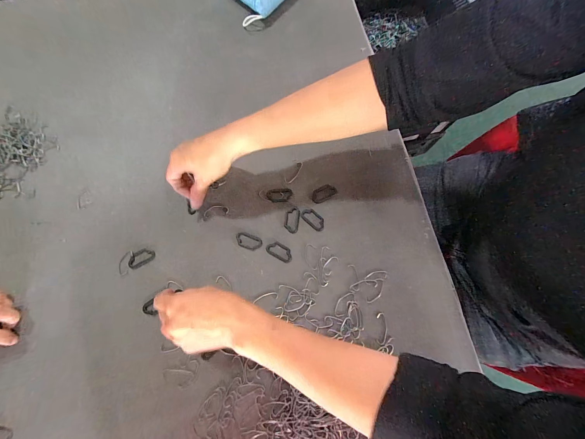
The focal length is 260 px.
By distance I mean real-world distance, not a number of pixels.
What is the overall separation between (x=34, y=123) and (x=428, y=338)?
2.246ft

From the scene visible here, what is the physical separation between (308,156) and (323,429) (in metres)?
0.362

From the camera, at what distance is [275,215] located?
0.379 m

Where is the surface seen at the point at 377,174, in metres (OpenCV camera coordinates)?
(0.131, -0.069, 0.394)

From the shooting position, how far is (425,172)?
0.476 metres

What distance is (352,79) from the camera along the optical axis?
0.921ft

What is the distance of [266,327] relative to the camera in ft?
0.850

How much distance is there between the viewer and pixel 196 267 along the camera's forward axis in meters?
0.368

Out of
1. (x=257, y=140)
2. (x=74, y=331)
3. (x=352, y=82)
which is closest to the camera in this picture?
(x=352, y=82)

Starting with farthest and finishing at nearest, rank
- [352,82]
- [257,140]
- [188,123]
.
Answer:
[188,123], [257,140], [352,82]

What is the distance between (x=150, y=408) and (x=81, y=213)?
0.965ft

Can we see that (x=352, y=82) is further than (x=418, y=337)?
No

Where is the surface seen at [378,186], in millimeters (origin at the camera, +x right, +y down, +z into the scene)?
(130, -50, 388)

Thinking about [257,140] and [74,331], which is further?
[74,331]

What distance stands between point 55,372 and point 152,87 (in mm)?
442

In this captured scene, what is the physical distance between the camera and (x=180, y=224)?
0.384 m

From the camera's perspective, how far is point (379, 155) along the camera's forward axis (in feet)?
1.321

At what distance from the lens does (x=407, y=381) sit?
226mm

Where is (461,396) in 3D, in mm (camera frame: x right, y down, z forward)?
(137, 144, 208)

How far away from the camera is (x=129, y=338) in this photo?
350 mm

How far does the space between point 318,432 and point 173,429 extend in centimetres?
18.3

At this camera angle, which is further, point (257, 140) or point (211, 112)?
point (211, 112)

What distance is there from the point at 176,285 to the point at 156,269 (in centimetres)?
3.9
